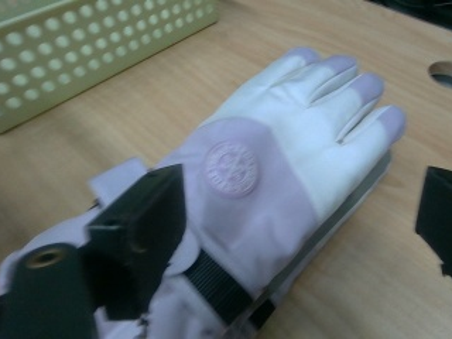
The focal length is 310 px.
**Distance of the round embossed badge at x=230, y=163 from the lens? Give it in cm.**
15.7 centimeters

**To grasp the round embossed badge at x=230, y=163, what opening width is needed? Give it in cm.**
2.8 centimeters

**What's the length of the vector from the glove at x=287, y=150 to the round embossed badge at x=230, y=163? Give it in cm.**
3.2 centimeters

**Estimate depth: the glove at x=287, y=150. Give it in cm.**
16.7 centimeters

